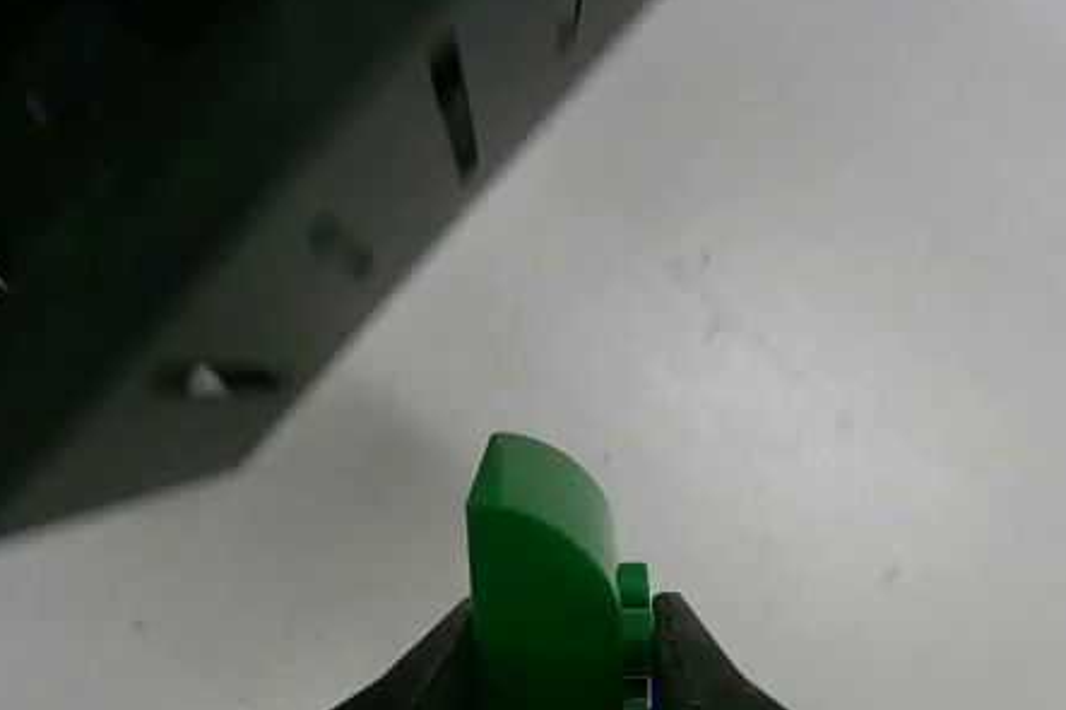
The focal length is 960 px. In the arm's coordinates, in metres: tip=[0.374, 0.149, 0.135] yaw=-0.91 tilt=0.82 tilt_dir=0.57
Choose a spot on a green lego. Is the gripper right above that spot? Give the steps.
Green lego: at (545, 634)
Where the gripper would land: (575, 615)
Error right in the picture ≈ -0.006 m
Error up in the picture ≈ 0.002 m
Picture right, in the arm's axes = (cos(yaw), sin(yaw)) = (cos(-0.91), sin(-0.91)) = (0.614, -0.790)
Picture up, in the arm's axes = (-sin(yaw), cos(yaw)) = (0.790, 0.614)
Move = error right × picture right + error up × picture up = -0.006 × (0.614, -0.790) + 0.002 × (0.790, 0.614) = (-0.002, 0.006) m
Goal = tip + move = (0.374, 0.149) + (-0.002, 0.006) = (0.372, 0.155) m
Length of the move = √((-0.002)² + 0.006²) = 0.006 m
Lined up (within 0.02 m)? 0.006 < 0.02, so yes
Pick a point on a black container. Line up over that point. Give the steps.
Black container: at (198, 150)
Where the gripper would land: (575, 615)
Error right in the picture ≈ -0.050 m
Error up in the picture ≈ 0.066 m
Picture right, in the arm's axes = (cos(yaw), sin(yaw)) = (cos(-0.91), sin(-0.91)) = (0.614, -0.790)
Picture up, in the arm's axes = (-sin(yaw), cos(yaw)) = (0.790, 0.614)
Move = error right × picture right + error up × picture up = -0.050 × (0.614, -0.790) + 0.066 × (0.790, 0.614) = (0.021, 0.080) m
Goal = tip + move = (0.374, 0.149) + (0.021, 0.080) = (0.395, 0.229) m
Length of the move = √(0.021² + 0.080²) = 0.083 m
Lined up before the move (within 0.02 m)? 0.083 ≥ 0.02, so no
